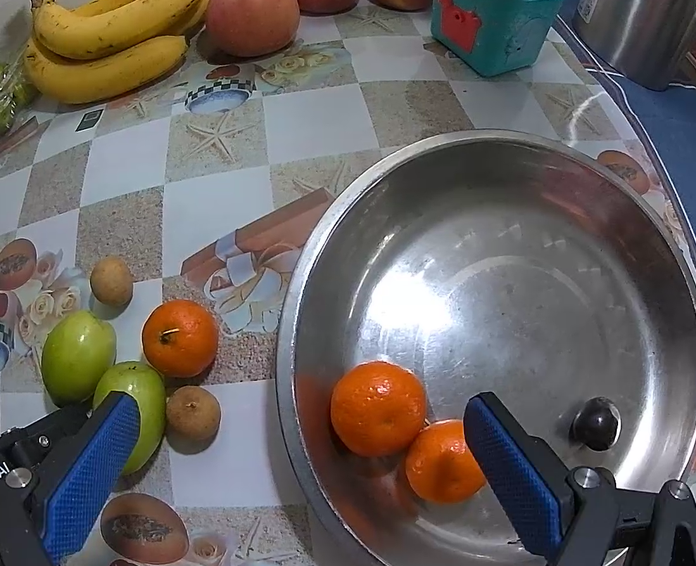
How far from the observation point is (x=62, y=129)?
9.53 inches

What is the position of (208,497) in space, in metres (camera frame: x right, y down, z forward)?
(-0.064, 0.104, 0.158)

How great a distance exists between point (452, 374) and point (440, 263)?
0.187 ft

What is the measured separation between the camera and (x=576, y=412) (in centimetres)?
17.2

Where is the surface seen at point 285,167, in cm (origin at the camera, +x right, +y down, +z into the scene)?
(-3.6, -6.9, 22.1)

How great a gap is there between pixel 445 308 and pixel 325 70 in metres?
0.188

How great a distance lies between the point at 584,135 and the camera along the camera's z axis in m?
0.235

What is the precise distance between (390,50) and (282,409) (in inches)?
10.40

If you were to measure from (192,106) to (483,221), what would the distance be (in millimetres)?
209

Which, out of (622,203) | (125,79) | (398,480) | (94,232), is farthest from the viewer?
(125,79)

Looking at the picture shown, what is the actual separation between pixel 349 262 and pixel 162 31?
0.802 feet

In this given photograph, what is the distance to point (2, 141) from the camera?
0.249 metres

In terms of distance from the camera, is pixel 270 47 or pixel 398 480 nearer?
pixel 398 480

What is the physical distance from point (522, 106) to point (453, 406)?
0.699 feet

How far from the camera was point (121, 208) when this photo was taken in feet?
0.695

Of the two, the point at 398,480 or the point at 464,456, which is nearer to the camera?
the point at 464,456

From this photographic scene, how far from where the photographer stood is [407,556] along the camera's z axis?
13.2 centimetres

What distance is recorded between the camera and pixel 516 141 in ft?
0.620

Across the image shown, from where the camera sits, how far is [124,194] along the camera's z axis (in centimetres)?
21.5

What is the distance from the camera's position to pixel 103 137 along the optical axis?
234mm

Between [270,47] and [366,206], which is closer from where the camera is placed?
[366,206]

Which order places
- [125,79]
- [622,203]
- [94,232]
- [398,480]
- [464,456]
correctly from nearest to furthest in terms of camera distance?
[464,456] → [398,480] → [622,203] → [94,232] → [125,79]

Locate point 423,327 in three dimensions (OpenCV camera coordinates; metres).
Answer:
(0.037, 0.022, 0.188)
